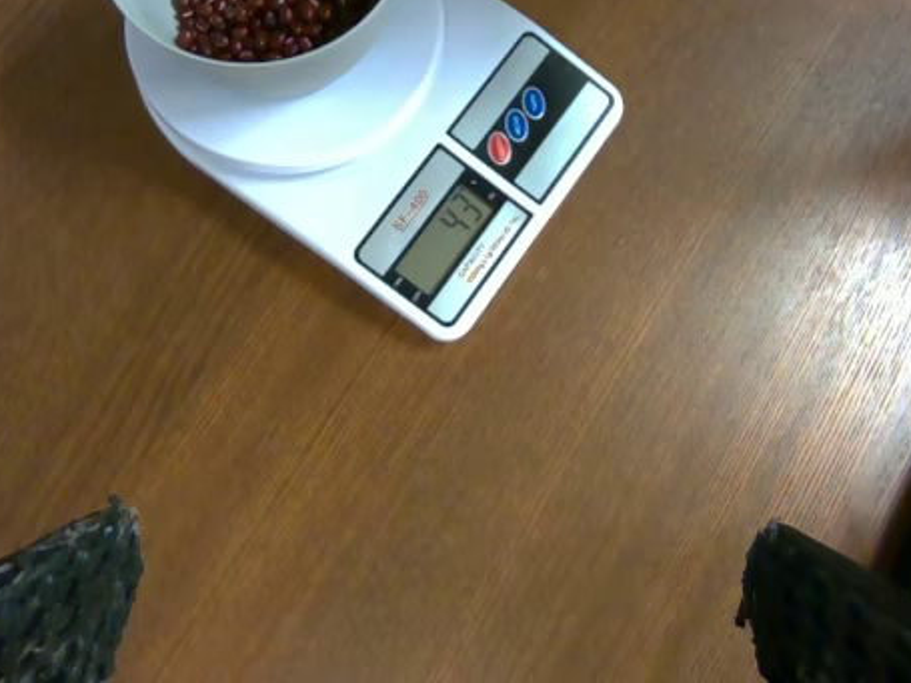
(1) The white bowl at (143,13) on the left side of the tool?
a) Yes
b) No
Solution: a
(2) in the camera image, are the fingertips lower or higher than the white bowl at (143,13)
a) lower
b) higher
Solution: a
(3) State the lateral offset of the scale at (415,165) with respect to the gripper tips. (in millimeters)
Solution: Left 17 millimeters.
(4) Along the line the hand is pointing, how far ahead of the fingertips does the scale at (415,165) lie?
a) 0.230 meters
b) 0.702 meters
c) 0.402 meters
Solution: a
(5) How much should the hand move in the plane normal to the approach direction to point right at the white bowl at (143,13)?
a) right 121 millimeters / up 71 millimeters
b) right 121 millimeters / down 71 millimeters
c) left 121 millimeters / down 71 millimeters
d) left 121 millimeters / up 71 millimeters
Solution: d
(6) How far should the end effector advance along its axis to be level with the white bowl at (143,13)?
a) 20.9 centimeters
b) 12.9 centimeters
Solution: a
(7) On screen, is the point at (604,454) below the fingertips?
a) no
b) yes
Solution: a
